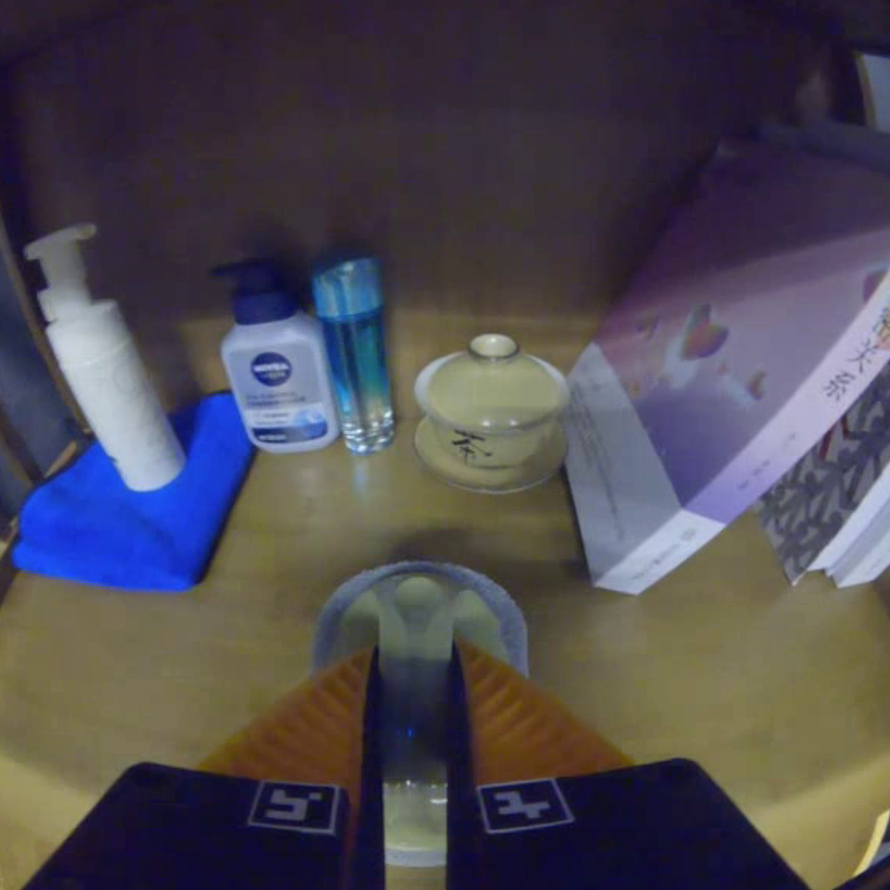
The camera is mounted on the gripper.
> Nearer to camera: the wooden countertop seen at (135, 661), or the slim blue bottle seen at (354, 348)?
wooden countertop
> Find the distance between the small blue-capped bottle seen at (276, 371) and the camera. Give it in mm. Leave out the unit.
257
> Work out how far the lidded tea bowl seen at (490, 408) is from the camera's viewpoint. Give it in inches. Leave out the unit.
9.3
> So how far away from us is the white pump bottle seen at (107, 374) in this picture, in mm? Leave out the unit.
224
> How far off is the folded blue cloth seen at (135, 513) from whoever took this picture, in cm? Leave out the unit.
23.9
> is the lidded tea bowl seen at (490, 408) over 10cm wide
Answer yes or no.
no
